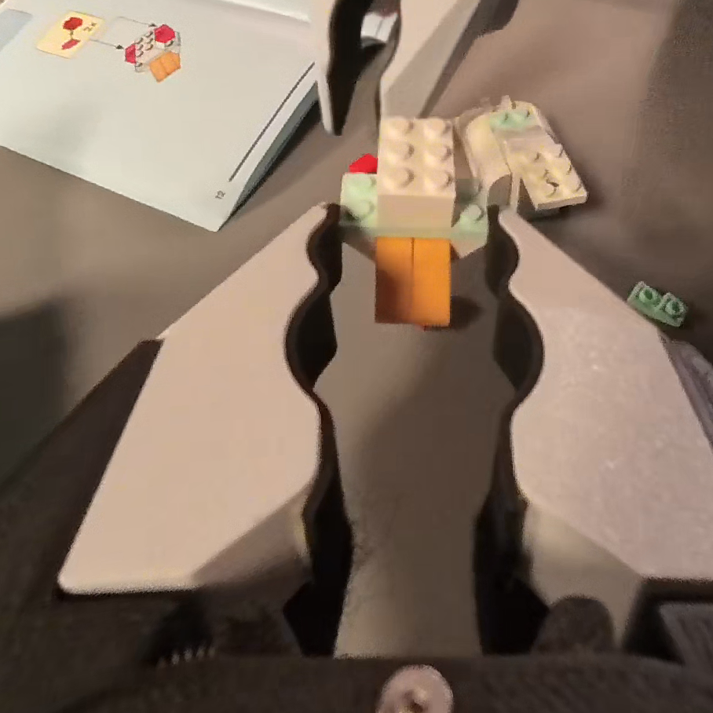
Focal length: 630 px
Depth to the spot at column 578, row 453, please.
~7.6 centimeters

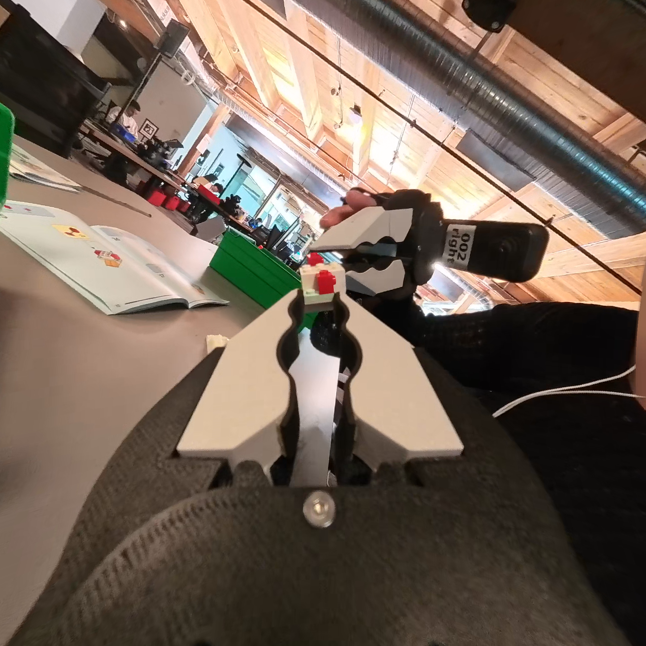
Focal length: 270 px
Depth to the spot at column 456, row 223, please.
~25.3 centimeters

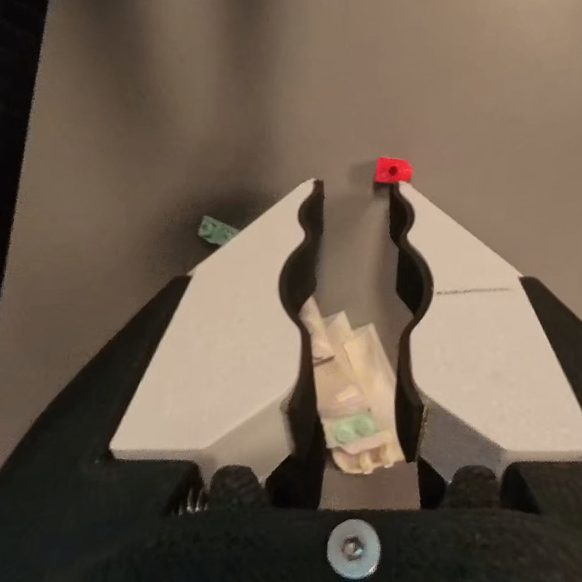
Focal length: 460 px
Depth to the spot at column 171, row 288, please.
~9.8 centimeters

